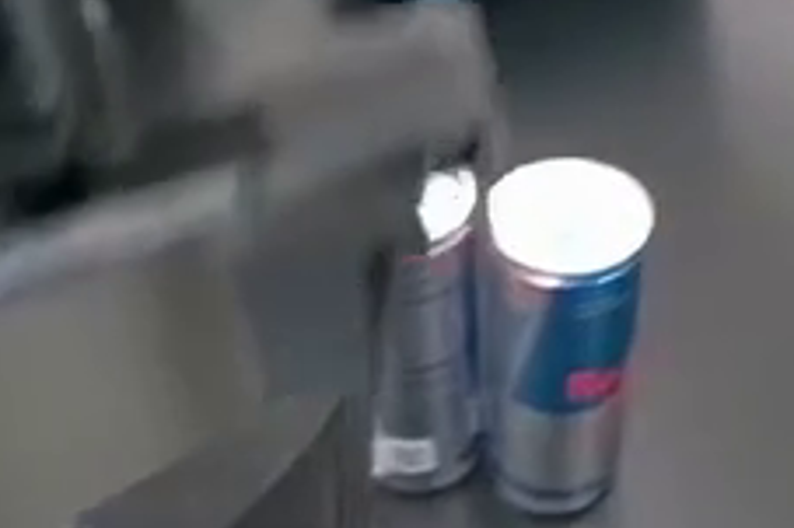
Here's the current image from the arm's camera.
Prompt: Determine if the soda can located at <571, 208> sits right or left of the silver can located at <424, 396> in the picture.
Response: Right

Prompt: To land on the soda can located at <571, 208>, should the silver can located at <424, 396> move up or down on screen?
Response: Up

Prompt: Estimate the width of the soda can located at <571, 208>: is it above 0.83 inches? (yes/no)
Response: Yes

